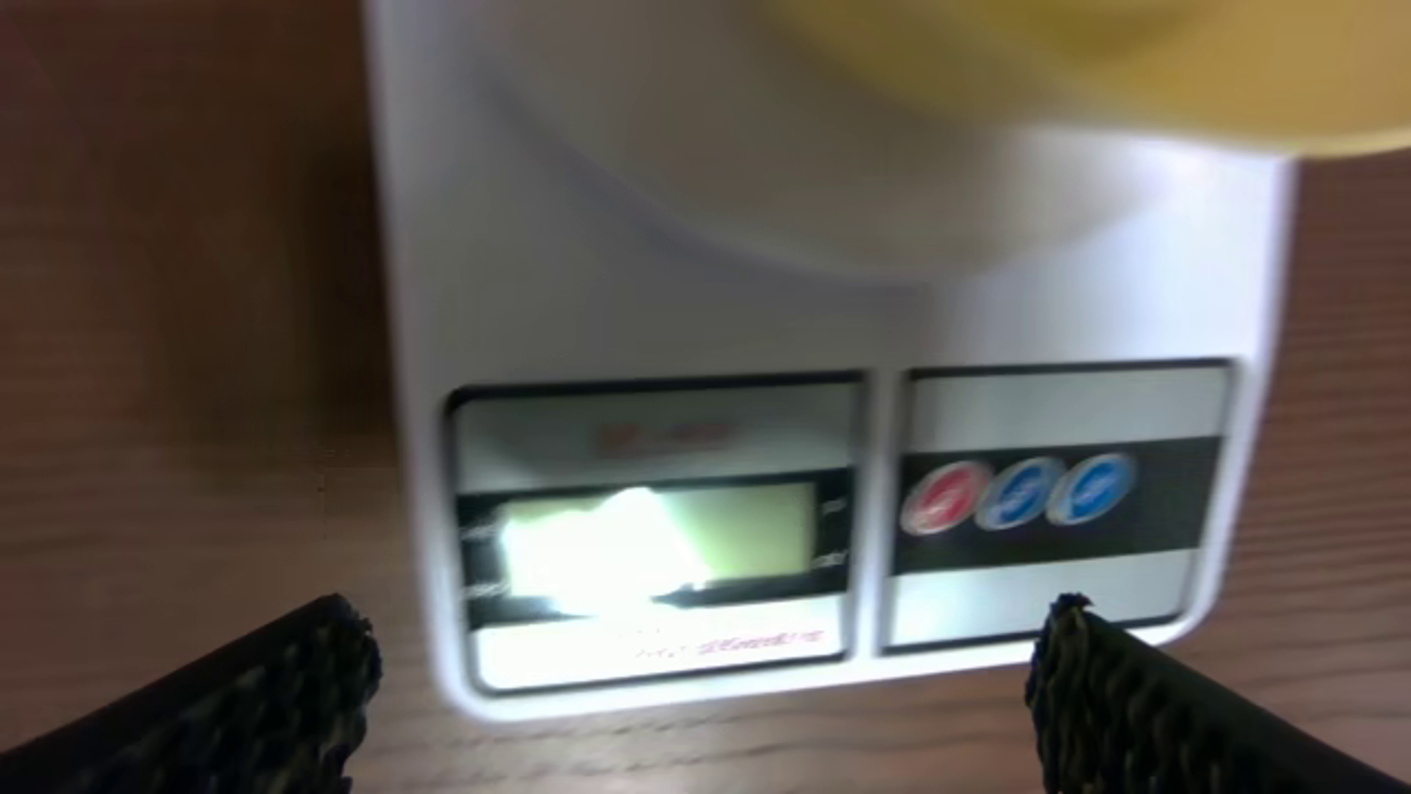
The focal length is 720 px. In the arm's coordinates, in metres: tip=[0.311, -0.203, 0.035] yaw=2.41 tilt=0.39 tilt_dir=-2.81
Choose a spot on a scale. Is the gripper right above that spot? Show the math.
Scale: at (777, 475)
Going straight down, the gripper lands at: (676, 578)
Gap right in the image ≈ 0.017 m
Gap up in the image ≈ 0.019 m
Image right, in the arm's axes = (cos(yaw), sin(yaw)) = (cos(2.41), sin(2.41)) = (-0.744, 0.668)
Image up, in the arm's axes = (-sin(yaw), cos(yaw)) = (-0.668, -0.744)
Move = gap right · image right + gap up · image up = 0.017 · (-0.744, 0.668) + 0.019 · (-0.668, -0.744) = (-0.025, -0.003) m
Goal = tip + move = (0.311, -0.203) + (-0.025, -0.003) = (0.286, -0.206) m
Distance to move = √((-0.025)² + (-0.003)²) = 0.025 m
Lined up (within 0.02 m)? 0.025 ≥ 0.02, so no
